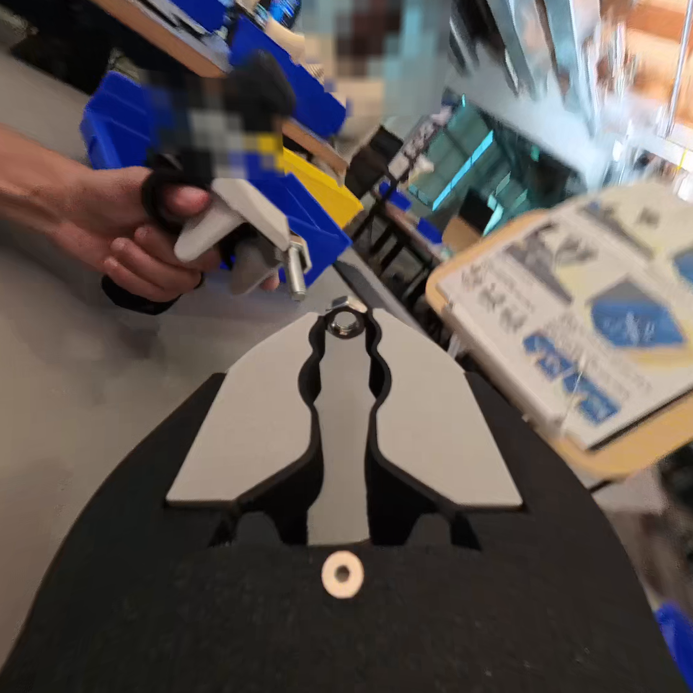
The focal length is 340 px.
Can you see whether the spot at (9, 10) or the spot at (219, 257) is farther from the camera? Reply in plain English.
The spot at (9, 10) is more distant.
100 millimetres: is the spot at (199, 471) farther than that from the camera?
nope
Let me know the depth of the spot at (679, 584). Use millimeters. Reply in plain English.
Its depth is about 2591 millimetres.
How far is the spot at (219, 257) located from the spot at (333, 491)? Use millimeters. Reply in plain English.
Straight line: 210 millimetres.
